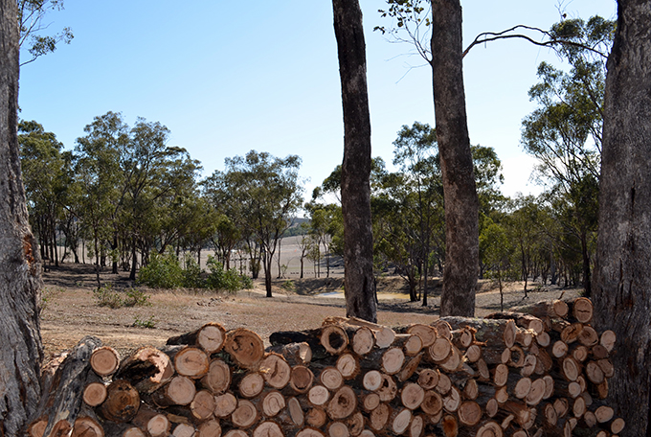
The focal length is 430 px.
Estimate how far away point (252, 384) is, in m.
3.166
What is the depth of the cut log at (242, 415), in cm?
313.1
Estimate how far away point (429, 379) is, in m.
3.463
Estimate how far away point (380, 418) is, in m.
3.365
